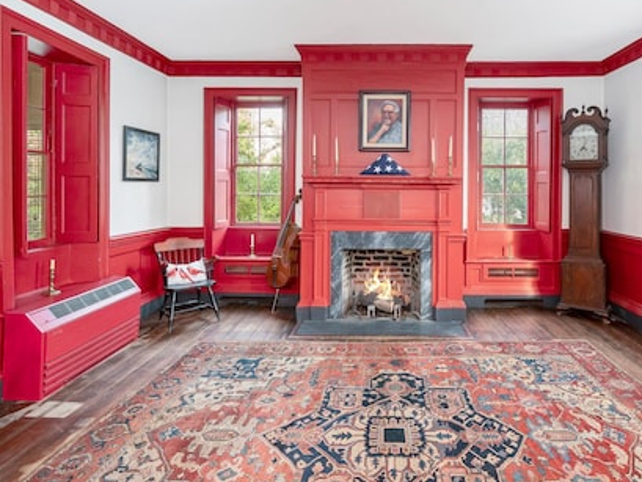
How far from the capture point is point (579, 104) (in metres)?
4.83

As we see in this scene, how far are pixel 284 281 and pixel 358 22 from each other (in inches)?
120

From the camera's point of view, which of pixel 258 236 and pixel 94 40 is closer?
pixel 94 40

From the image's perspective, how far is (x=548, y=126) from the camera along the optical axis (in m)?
5.06

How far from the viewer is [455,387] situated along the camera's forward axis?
10.4ft

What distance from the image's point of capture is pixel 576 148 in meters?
4.66

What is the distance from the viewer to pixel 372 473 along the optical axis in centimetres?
229

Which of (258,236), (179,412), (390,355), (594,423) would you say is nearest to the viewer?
(594,423)

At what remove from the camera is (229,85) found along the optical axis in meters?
5.58

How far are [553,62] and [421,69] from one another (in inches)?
72.5

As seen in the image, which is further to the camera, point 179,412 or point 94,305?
point 94,305

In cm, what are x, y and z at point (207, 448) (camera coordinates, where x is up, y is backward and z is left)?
(-121, -264, 64)

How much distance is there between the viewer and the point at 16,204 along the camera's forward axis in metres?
3.52

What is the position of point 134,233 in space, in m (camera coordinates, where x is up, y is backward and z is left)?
(0.12, -5.15, 2.12)

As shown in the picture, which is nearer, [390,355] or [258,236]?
[390,355]

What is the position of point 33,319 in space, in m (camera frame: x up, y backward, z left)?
(-0.56, -3.44, 2.09)

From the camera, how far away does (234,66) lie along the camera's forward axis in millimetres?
5490

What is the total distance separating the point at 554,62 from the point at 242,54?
3.98 m

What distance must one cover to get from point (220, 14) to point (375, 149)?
212 centimetres

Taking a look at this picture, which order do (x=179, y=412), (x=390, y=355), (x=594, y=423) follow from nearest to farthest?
(x=594, y=423) < (x=179, y=412) < (x=390, y=355)

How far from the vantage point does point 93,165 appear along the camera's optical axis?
446 centimetres

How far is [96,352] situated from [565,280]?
5082 mm

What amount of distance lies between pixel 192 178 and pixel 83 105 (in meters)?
1.56
